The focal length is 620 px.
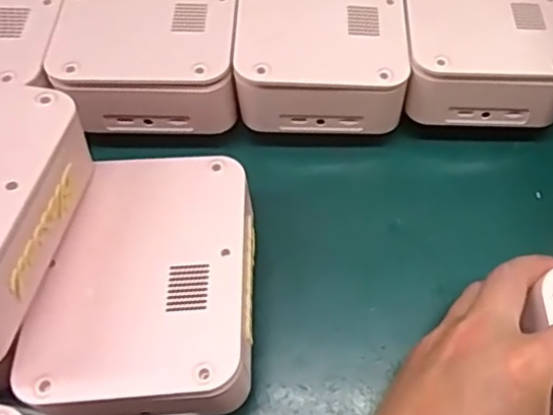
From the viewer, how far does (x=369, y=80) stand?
1.096 ft

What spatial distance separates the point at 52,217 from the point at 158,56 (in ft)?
0.357

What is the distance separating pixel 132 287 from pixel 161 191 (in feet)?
0.174

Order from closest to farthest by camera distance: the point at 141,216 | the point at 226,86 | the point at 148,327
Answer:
the point at 148,327
the point at 141,216
the point at 226,86

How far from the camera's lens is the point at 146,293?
30.1cm

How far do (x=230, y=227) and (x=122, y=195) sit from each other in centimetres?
5.8

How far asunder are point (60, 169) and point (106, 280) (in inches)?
2.17

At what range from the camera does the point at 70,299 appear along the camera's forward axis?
0.304 m

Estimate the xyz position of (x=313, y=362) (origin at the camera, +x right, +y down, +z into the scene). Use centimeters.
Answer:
(2.1, 8.5, 33.7)

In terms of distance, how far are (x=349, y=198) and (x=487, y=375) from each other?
0.159 m

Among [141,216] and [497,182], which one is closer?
[141,216]

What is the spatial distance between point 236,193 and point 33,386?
12.6 cm

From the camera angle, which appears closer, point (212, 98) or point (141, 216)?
point (141, 216)

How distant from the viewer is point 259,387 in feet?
1.093

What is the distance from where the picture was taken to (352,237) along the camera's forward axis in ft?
1.197

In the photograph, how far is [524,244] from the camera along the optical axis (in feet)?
1.146

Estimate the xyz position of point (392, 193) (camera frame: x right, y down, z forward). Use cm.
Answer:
(7.2, -0.8, 37.3)

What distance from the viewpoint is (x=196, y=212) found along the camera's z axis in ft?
1.058

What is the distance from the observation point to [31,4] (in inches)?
15.03

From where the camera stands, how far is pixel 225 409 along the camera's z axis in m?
0.305

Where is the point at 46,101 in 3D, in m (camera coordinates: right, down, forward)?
(-0.106, -0.050, 0.309)

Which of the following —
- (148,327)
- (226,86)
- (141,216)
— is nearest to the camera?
(148,327)

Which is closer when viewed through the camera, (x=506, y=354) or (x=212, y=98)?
(x=506, y=354)
